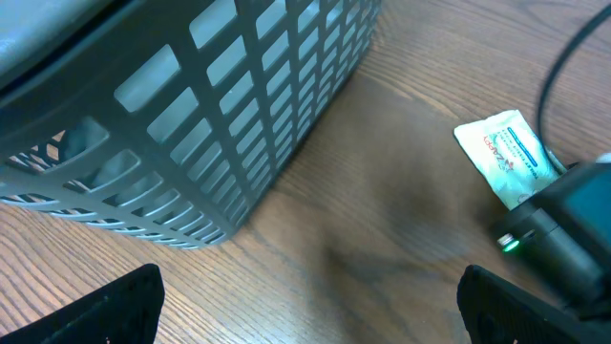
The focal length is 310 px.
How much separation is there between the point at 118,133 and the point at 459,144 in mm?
344

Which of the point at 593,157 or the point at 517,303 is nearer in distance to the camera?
the point at 517,303

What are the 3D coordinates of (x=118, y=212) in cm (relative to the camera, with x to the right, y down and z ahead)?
(-9.6, 2.0, 15.6)

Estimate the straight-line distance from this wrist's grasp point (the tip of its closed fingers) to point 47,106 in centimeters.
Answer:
8.9

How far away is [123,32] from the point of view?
0.091m

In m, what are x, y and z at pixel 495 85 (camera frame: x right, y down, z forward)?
(0.238, -0.111, 0.392)

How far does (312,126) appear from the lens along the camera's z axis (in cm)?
37.4

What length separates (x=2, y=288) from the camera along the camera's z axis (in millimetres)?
309

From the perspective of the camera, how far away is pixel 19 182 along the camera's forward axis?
101 millimetres

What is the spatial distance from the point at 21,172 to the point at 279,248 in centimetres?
23.7

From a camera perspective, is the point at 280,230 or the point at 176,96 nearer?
the point at 176,96

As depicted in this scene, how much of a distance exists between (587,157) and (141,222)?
0.441m

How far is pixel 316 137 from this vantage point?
36.9cm

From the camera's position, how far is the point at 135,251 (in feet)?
1.043

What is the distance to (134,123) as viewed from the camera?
0.116 metres

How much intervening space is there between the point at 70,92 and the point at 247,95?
0.318 feet

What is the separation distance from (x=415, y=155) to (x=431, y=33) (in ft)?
0.665

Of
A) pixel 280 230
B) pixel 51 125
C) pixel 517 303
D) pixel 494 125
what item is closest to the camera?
pixel 517 303

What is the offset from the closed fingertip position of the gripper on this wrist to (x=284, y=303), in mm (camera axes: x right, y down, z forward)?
(-21, 89, 196)

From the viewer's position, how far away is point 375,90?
396 mm

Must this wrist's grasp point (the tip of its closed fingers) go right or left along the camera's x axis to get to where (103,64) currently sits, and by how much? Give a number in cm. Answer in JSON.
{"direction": "left", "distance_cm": 6.0}

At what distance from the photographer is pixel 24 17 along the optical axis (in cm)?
7.2

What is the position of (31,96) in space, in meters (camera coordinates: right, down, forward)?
(-0.073, -0.020, 0.081)

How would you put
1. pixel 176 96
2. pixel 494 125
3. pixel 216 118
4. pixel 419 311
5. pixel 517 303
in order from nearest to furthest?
pixel 517 303 < pixel 176 96 < pixel 216 118 < pixel 419 311 < pixel 494 125

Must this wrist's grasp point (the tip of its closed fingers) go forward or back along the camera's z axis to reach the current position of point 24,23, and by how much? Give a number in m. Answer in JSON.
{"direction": "back", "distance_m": 0.023}

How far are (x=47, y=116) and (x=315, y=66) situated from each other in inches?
7.45

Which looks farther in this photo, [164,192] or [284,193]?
[284,193]
